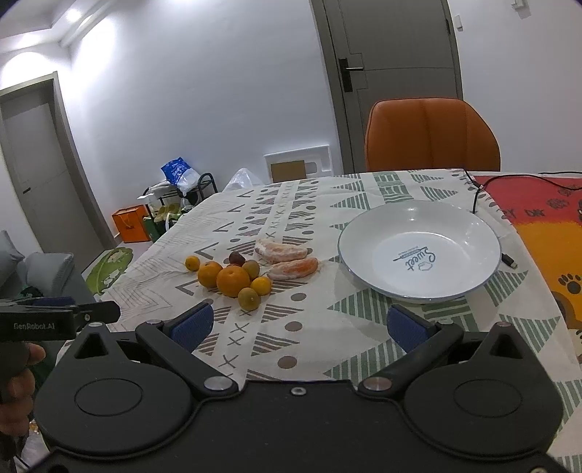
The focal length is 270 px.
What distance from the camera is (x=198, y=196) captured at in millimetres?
2033

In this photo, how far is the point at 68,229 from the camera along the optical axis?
6.327 ft

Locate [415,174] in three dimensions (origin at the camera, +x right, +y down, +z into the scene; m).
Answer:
(0.269, -0.152, 0.570)

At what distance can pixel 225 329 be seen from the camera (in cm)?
29.5

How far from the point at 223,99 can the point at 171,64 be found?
558 mm

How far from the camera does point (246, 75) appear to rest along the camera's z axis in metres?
1.575

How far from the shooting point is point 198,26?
4.546ft

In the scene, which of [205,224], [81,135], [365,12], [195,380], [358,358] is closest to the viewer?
[195,380]

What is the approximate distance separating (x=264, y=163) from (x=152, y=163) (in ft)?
3.409

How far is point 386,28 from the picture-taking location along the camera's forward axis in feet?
4.108

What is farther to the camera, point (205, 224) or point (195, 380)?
point (205, 224)

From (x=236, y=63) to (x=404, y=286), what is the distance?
1.847 m

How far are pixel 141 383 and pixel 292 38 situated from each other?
189.1 centimetres

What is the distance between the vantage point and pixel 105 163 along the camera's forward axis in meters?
2.113

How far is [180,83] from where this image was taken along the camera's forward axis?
5.406ft

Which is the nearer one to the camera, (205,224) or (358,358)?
(358,358)

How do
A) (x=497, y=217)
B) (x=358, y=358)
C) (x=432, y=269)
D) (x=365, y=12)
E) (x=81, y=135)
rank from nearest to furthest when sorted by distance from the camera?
(x=358, y=358) → (x=432, y=269) → (x=497, y=217) → (x=365, y=12) → (x=81, y=135)

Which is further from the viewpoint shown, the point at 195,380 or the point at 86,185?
the point at 86,185

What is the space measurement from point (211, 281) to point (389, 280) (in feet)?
0.770

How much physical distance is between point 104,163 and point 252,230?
2.579 m

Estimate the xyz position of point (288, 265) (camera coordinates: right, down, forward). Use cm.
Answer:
(-1.3, 3.2, 34.6)

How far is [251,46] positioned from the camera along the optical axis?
1.452 m

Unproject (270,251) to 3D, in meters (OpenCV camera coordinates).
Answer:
(-0.041, 0.017, 0.387)
